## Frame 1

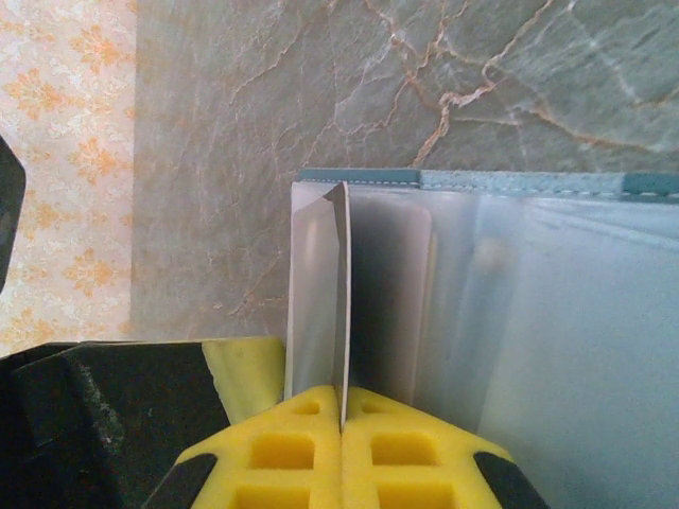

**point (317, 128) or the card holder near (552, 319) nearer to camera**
the card holder near (552, 319)

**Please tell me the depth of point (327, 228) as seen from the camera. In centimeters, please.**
12.0 cm

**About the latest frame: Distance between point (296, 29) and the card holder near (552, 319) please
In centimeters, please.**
13.7 cm

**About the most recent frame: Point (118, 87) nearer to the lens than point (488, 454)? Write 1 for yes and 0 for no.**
0

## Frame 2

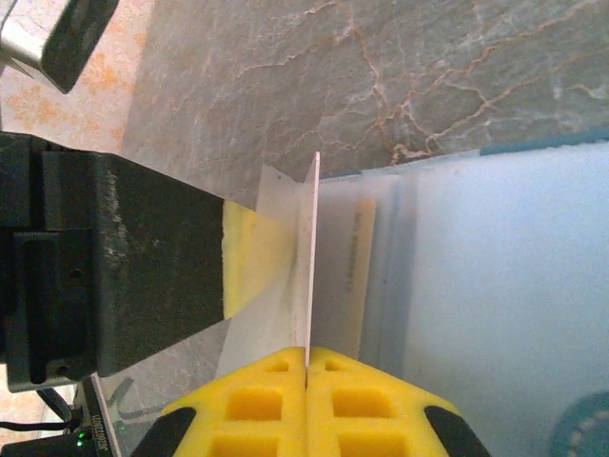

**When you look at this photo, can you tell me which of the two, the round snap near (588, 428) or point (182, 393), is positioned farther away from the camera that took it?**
point (182, 393)

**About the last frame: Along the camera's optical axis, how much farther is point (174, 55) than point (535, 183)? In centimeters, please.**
26.0 cm

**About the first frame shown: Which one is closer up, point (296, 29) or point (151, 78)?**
point (296, 29)

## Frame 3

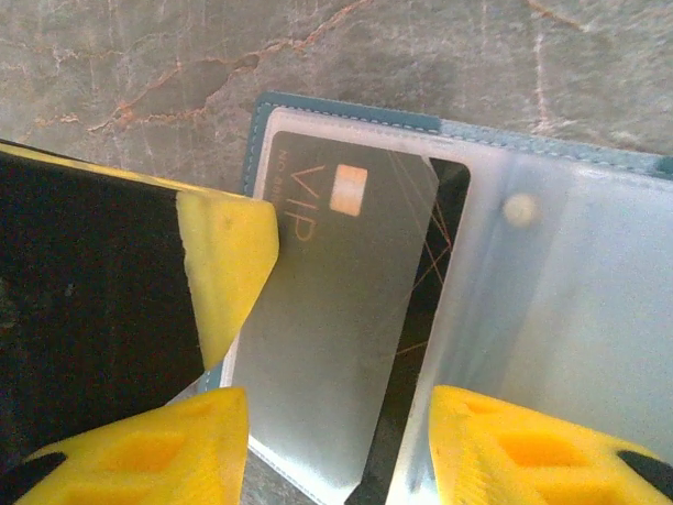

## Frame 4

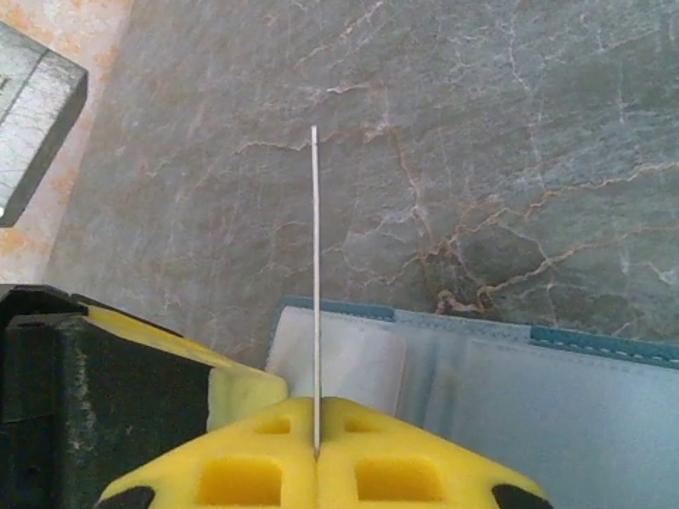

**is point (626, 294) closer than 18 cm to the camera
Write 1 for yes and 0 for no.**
1

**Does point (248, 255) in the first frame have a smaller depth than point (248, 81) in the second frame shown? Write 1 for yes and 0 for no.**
1

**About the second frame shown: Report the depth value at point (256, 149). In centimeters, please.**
19.4 cm

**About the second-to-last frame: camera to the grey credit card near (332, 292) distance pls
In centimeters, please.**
10.7 cm

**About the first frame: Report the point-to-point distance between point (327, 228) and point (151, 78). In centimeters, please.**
34.4 cm

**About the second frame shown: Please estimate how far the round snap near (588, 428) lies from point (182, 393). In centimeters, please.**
20.0 cm

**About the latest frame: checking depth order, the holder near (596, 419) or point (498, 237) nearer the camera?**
the holder near (596, 419)

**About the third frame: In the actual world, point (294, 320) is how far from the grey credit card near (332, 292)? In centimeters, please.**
1.5 cm

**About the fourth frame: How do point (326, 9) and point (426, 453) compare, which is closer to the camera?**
point (426, 453)

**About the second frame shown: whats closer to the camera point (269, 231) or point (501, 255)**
point (501, 255)

